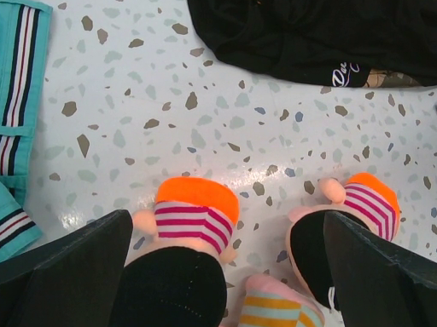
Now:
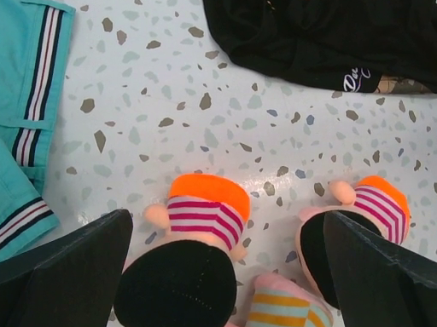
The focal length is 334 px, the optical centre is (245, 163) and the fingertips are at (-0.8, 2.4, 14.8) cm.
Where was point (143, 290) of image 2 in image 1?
[131, 301]
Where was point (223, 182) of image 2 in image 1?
[210, 185]
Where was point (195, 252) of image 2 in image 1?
[184, 259]
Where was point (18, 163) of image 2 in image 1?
out of view
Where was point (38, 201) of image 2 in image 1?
[19, 213]
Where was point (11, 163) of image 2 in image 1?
out of view
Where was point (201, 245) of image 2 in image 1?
[189, 251]
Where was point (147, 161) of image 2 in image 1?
[133, 164]
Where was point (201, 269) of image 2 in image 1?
[190, 276]
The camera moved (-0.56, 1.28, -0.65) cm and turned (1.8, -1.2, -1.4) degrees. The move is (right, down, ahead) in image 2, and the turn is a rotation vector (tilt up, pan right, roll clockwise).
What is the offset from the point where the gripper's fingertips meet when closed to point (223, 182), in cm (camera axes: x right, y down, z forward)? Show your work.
Same point in image 1: (210, 185)
Lens distortion: small
Corrected for the turn = (210, 185) rotated by (-1.8, 1.2, 1.4) degrees = (216, 195)
Shift in y = 195 − 182 = 13 px
Pixels from centre = 195 − 163 = 32 px
Depth = (focal length × move down − pixels from centre × move ahead) / shift = (334 × 1.28 − 32 × (-0.65)) / 13 = (427.52 − (-20.8)) / 13 = 448.32 / 13 = 34.5 cm
Right of the camera = (x − centre x) × depth / focal length = (223 − 245) × 34.5 / 334 = -2.3 cm
Down from the camera = (y − centre y) × depth / focal length = (182 − 163) × 34.5 / 334 = 2.0 cm
From the fingertips = (right, down, depth) − fingertips = (-2.3, 2.0, 34.5) − (-0.8, 2.4, 14.8) = (-1.5, -0.4, 19.7) cm
Between the fingers? no
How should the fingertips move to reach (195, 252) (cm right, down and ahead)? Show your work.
Same point in image 1: (184, 259)
Lens distortion: small
Corrected for the turn = (184, 259) rotated by (-1.8, 1.2, 1.4) degrees = (188, 269)
Shift in y = 269 − 252 = 17 px
Pixels from centre = 269 − 163 = 106 px
Depth = (focal length × move down − pixels from centre × move ahead) / shift = (334 × 1.28 − 106 × (-0.65)) / 17 = (427.52 − (-68.9)) / 17 = 496.42 / 17 = 29.2 cm
Right of the camera = (x − centre x) × depth / focal length = (195 − 245) × 29.2 / 334 = -4.4 cm
Down from the camera = (y − centre y) × depth / focal length = (252 − 163) × 29.2 / 334 = 7.8 cm
From the fingertips = (right, down, depth) − fingertips = (-4.4, 7.8, 29.2) − (-0.8, 2.4, 14.8) = (-3.6, 5.4, 14.4) cm
Between the fingers? no
